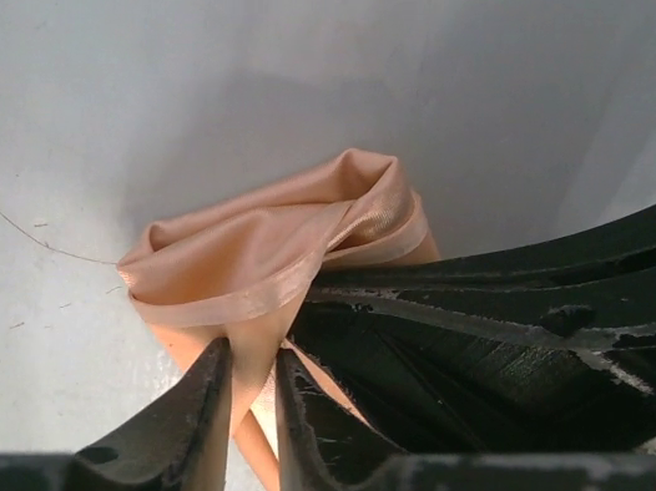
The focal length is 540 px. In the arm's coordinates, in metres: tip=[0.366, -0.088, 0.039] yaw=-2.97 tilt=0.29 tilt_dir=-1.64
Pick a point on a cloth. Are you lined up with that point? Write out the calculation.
Cloth: pixel (220, 268)
Spot straight below the gripper: (251, 359)
Offset right in the image ~ -0.008 m
Offset up in the image ~ 0.025 m
Image right, in the arm's axes = (cos(yaw), sin(yaw)) = (cos(-2.97), sin(-2.97)) = (-0.985, -0.171)
Image up, in the arm's axes = (-sin(yaw), cos(yaw)) = (0.171, -0.985)
Move = offset right * image right + offset up * image up = -0.008 * (-0.985, -0.171) + 0.025 * (0.171, -0.985) = (0.012, -0.023) m
New position = tip + move = (0.366, -0.088) + (0.012, -0.023) = (0.378, -0.111) m
Length of the move = sqrt(0.012**2 + (-0.023)**2) = 0.026 m
Lined up (within 0.02 m)? 0.026 >= 0.02, so no
